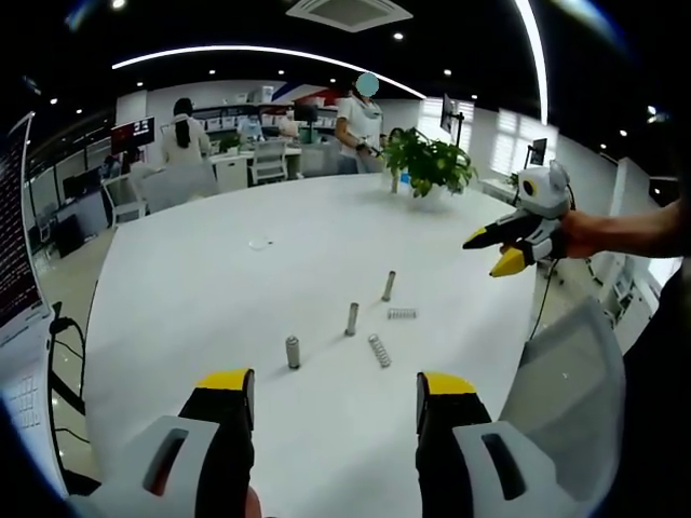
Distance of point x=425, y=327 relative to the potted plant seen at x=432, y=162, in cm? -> Roughly 65.8 cm.
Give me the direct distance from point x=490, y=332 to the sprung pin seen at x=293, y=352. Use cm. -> Roughly 34.1 cm.
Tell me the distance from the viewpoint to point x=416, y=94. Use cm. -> Roughly 463.8 cm.
